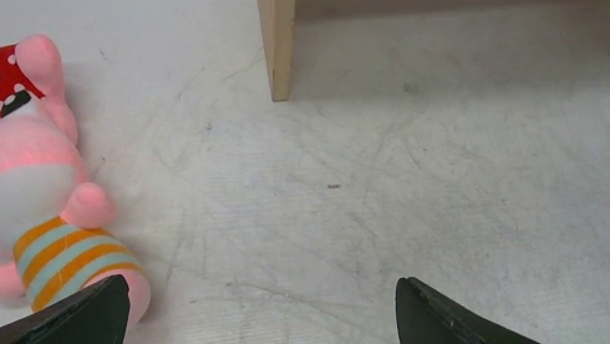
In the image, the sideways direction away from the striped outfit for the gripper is right.
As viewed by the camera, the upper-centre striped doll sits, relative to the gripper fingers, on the left.
